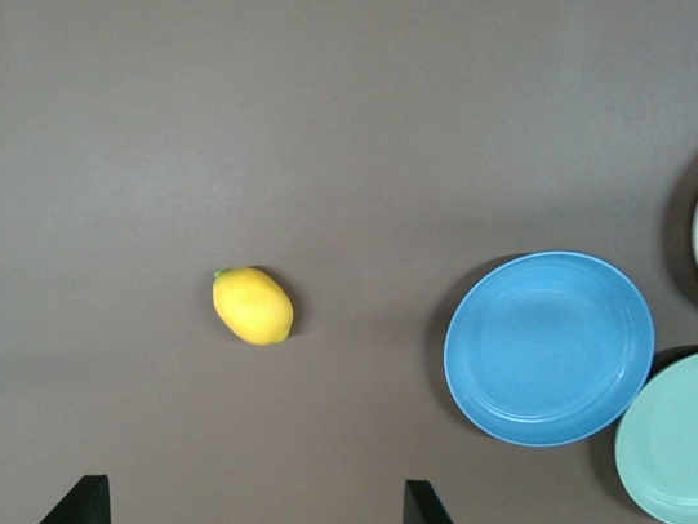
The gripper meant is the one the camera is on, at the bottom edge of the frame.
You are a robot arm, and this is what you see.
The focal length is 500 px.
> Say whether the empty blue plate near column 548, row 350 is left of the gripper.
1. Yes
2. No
2. No
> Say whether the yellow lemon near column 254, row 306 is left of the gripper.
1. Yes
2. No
1. Yes
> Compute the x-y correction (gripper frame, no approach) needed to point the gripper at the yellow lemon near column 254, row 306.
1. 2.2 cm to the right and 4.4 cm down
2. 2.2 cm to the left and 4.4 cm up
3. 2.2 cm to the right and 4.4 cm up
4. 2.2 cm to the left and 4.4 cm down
2. 2.2 cm to the left and 4.4 cm up
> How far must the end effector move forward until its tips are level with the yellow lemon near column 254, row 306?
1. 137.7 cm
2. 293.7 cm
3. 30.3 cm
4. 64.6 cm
3. 30.3 cm
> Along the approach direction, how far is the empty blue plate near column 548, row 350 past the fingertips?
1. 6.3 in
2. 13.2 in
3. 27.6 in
2. 13.2 in
